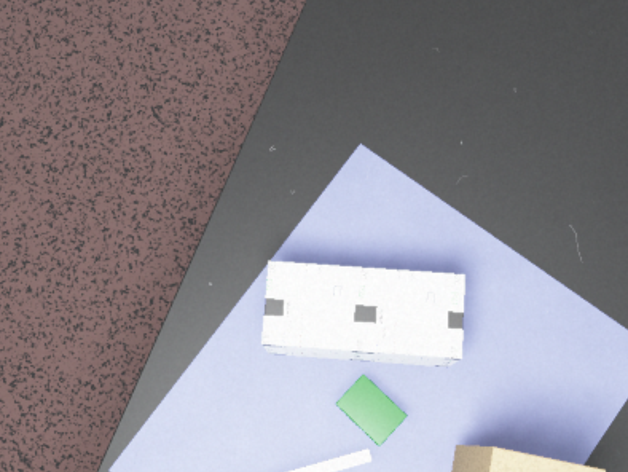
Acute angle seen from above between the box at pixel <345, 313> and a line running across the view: 4°
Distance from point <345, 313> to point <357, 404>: 10.3 centimetres
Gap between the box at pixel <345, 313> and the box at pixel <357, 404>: 1.3 centimetres
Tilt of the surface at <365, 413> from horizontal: 0°
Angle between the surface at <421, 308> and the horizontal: 0°
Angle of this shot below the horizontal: 77°
